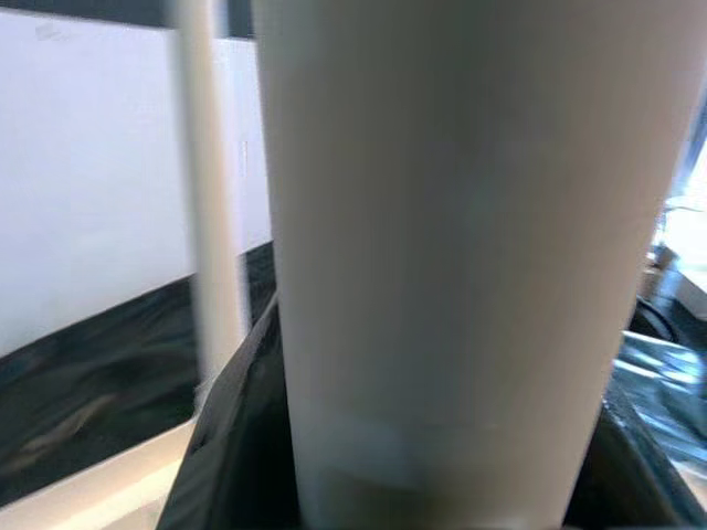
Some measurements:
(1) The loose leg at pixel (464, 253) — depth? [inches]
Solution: 2.0 inches
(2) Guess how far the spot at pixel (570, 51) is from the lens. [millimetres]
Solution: 41 millimetres
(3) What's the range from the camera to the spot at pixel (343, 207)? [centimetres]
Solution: 5.2 centimetres
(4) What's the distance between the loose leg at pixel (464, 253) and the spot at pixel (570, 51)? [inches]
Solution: 0.9 inches
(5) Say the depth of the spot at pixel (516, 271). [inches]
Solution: 2.0 inches
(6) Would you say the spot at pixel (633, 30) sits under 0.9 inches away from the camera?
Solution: No
